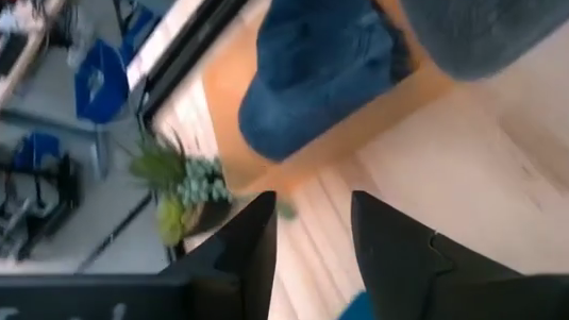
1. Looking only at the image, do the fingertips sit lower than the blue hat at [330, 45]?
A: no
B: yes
B
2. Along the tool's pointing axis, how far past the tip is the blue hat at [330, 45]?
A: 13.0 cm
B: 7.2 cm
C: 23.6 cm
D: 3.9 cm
C
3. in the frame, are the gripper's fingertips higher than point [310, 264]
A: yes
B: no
A
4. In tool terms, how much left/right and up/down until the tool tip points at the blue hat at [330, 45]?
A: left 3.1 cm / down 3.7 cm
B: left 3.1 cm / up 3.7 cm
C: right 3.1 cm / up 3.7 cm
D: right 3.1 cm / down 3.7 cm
C
